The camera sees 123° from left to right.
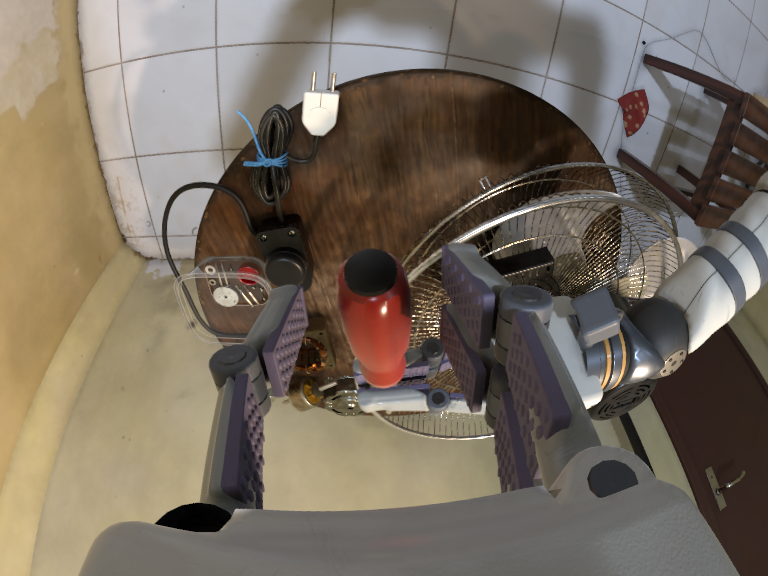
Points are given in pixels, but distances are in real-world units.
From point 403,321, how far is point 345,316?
0.86 inches

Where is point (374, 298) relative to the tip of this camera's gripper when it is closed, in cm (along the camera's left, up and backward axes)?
(0.0, 0.8, 1.6)

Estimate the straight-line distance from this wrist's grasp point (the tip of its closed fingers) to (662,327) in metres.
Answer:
0.23

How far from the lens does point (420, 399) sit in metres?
0.22

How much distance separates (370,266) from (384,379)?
8.6 centimetres

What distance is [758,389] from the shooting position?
903 mm

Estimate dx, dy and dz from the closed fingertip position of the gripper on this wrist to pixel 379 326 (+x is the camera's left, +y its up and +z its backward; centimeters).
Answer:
(-0.2, -0.1, 0.8)

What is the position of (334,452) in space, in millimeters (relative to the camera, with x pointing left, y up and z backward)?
(108, -358, -718)

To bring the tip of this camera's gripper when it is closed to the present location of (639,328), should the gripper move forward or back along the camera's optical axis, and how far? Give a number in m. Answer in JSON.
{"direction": "forward", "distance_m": 0.097}

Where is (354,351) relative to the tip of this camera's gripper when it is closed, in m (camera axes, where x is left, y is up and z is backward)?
(0.009, -0.016, -0.022)

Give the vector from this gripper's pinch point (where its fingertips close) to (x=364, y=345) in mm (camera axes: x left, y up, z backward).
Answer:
(4, -11, -9)

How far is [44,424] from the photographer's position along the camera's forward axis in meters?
0.56

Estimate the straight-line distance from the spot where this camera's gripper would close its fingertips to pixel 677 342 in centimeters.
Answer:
24.3

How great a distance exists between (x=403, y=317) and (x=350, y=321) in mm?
19

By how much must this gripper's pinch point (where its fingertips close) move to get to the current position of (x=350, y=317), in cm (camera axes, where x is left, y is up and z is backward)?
(0.8, 0.2, 0.8)

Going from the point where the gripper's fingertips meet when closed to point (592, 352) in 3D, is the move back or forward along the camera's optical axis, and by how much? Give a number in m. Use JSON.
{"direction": "forward", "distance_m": 0.075}

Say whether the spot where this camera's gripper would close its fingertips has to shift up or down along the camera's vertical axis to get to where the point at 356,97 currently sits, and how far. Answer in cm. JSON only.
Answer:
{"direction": "up", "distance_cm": 20.2}

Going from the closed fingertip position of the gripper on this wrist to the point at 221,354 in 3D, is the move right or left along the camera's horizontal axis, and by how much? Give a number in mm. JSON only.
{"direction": "left", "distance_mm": 43}

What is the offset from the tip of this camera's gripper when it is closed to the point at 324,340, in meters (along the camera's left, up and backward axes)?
(0.083, -0.064, -0.378)

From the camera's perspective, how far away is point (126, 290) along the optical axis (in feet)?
3.23
